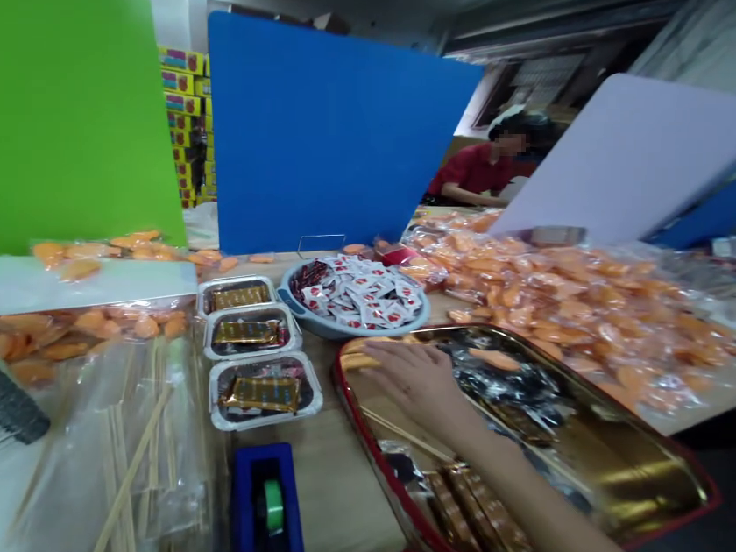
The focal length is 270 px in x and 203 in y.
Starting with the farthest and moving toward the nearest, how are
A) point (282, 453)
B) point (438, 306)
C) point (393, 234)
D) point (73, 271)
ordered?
point (393, 234) → point (438, 306) → point (73, 271) → point (282, 453)

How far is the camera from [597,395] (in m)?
0.55

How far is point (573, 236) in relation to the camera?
3.072ft

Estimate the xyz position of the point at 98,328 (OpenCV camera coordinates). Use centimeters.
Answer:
(-44.1, 11.9, 35.6)

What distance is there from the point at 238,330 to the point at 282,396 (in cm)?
13.0

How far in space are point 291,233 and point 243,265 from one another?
188 millimetres

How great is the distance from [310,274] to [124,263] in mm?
365

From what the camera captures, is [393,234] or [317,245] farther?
[393,234]

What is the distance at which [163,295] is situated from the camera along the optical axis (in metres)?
0.41

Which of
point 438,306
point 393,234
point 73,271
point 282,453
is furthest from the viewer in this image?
point 393,234

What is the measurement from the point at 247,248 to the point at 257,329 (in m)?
0.43

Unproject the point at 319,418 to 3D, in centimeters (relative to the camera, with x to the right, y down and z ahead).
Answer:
(-7.0, 27.0, 39.8)

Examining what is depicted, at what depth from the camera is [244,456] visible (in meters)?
0.27

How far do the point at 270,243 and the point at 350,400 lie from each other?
560 millimetres

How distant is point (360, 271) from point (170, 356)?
15.56 inches

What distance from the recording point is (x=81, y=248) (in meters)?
0.38

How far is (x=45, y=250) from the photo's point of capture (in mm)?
335

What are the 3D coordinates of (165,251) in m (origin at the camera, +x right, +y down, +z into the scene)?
(-0.435, -0.071, 0.502)

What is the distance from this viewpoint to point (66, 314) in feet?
1.12

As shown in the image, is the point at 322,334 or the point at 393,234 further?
the point at 393,234

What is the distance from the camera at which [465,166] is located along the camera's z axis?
1.79 meters

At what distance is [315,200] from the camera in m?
0.72
